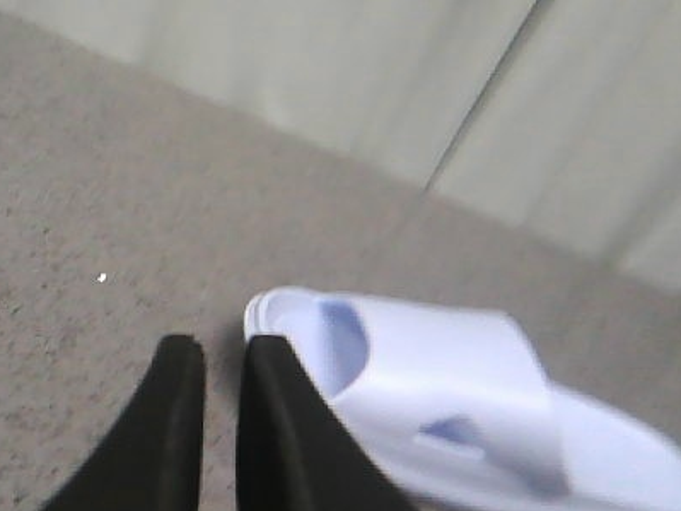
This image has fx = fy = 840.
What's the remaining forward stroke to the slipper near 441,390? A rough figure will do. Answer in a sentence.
The forward distance from the fingertips along the gripper's pointing direction to the slipper near 441,390 is 18 centimeters.
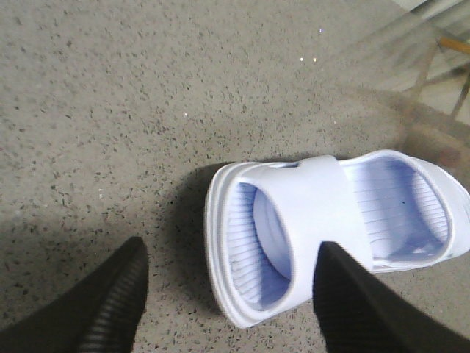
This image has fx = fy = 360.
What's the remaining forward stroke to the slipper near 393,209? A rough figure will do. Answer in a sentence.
The forward distance from the fingertips along the gripper's pointing direction to the slipper near 393,209 is 18 centimeters.
